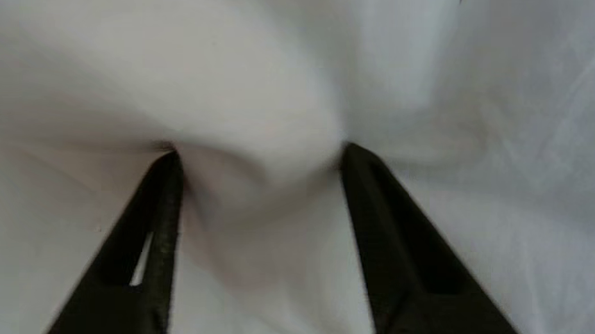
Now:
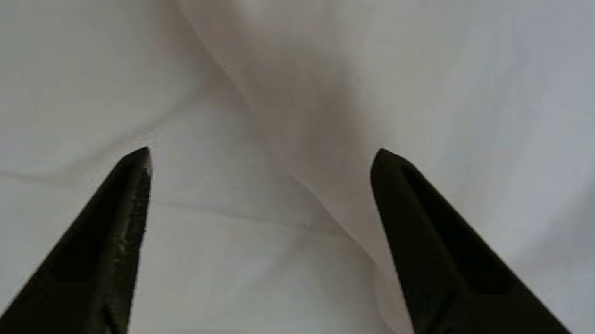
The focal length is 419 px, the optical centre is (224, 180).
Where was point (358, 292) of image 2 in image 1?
[219, 296]
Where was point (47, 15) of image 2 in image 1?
out of view
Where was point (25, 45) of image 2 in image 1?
out of view
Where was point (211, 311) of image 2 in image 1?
out of view
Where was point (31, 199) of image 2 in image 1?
out of view
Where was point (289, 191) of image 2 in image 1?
[26, 176]
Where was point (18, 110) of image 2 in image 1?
out of view
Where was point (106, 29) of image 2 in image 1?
out of view
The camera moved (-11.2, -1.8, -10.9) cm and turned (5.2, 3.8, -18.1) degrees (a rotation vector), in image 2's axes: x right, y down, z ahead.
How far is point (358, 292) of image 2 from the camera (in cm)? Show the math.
In image 1: (219, 296)
Lens distortion: small
With the camera's turn undone = (219, 296) rotated by (-5.2, -3.8, 18.1) degrees = (148, 326)
Disparity in x = 148 - 358 = -210 px
Pixels from centre = 148 - 224 = -76 px
Depth = (focal length * move right - pixels from centre * move ahead) / disparity = (419 * (-11.2) - (-76) * (-10.9)) / (-210) = (-4692.8 - 828.4) / (-210) = -5521.2 / (-210) = 26.3 cm
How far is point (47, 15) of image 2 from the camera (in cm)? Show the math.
In image 1: out of view, so can't triangulate
Estimated depth ~ 20.9 cm
